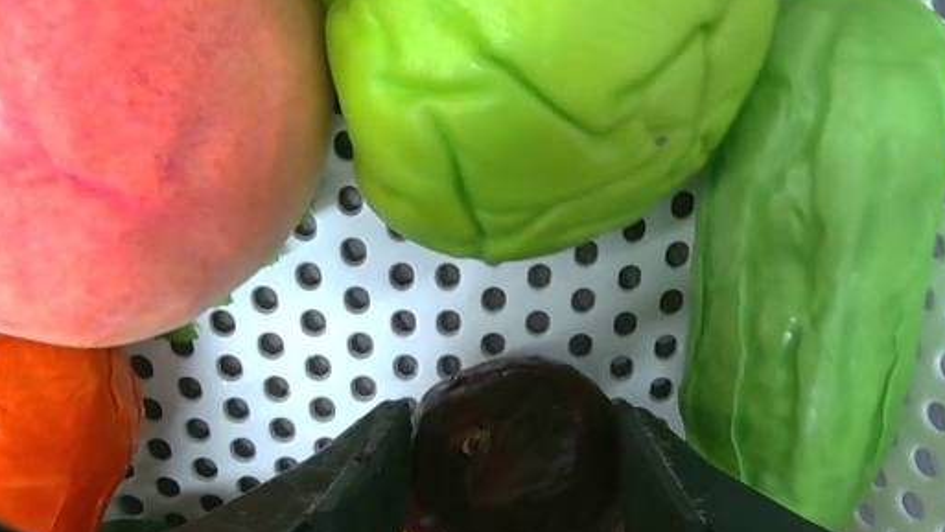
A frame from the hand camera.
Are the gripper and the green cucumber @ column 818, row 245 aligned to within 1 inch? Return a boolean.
False
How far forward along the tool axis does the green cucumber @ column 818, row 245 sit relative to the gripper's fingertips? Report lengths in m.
About 0.007 meters
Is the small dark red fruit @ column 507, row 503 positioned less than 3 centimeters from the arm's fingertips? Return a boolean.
True
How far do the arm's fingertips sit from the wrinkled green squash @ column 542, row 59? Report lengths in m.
About 0.081 meters
